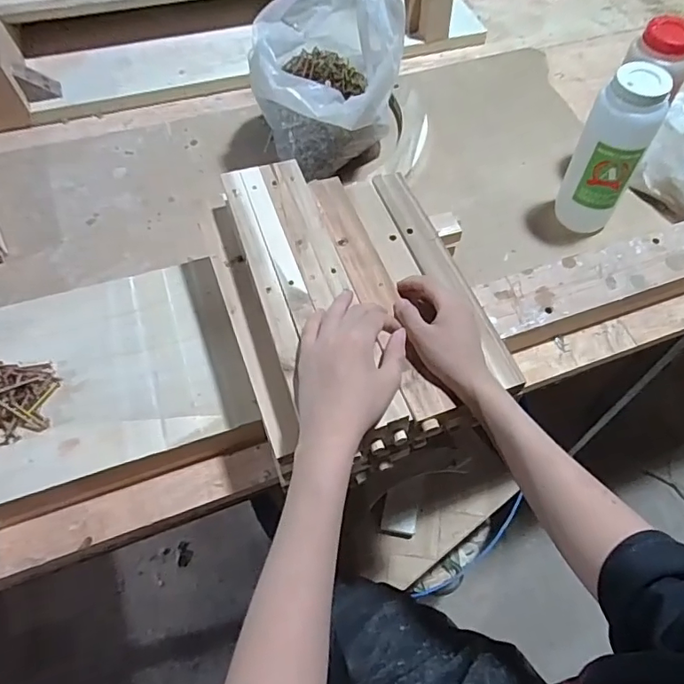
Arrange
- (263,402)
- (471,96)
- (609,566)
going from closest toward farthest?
(609,566), (263,402), (471,96)

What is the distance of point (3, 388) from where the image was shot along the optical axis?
0.549m

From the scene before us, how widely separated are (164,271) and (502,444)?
459 mm

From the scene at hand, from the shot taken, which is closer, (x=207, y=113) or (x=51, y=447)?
(x=51, y=447)

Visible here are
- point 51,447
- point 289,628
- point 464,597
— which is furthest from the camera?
point 464,597

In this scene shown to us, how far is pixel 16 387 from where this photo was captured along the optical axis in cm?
55.1

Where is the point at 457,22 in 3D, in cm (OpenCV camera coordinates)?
(22.3, -59.0, 96.5)

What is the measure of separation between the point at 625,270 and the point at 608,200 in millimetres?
108

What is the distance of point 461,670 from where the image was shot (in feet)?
1.555

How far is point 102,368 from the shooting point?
1.908 feet

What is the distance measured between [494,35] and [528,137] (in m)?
0.317

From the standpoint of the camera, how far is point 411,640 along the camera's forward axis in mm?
536

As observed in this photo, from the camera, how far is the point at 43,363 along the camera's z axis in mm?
584

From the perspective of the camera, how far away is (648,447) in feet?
4.375

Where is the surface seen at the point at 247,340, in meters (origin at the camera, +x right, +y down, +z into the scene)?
(-0.086, 0.001, 0.495)

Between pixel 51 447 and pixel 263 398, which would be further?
pixel 51 447

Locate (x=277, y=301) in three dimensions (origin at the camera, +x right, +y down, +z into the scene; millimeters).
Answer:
(-54, -34, 467)

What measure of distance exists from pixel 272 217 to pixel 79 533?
0.368 metres

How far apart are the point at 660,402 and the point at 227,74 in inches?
52.96

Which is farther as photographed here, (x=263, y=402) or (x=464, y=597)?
(x=464, y=597)

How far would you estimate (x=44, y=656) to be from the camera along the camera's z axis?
3.914ft

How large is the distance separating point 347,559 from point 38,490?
0.486 metres

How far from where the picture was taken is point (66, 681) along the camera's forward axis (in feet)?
3.832
